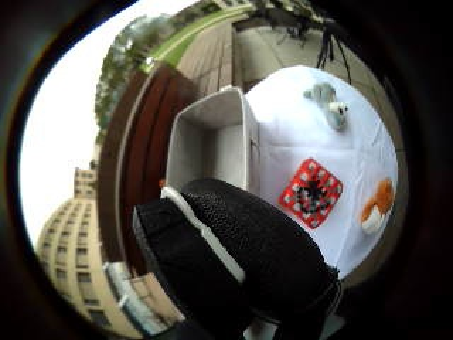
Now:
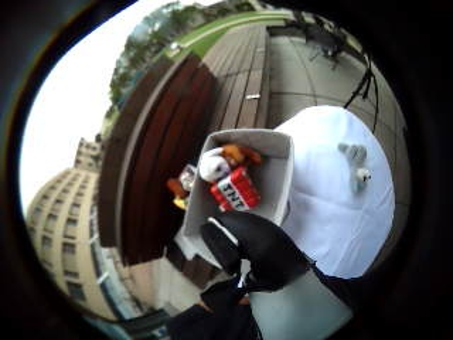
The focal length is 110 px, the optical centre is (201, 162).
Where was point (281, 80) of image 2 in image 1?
[253, 69]
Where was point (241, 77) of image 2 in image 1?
[213, 74]
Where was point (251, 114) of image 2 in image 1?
hidden
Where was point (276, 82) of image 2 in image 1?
[249, 72]
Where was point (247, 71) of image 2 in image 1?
[217, 68]
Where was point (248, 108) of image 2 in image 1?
hidden
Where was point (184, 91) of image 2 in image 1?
[162, 98]
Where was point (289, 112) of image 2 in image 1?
hidden
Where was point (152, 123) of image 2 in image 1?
[136, 132]
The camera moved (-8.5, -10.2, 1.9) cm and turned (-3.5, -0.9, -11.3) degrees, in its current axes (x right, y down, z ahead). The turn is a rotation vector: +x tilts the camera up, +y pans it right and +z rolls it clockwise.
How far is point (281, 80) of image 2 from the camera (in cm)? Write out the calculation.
In image 1: (253, 69)
Lens distortion: too large to triangulate
Depth ≈ 102.7 cm
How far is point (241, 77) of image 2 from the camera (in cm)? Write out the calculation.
In image 1: (213, 74)
Lens distortion: too large to triangulate
Depth ≈ 102.2 cm
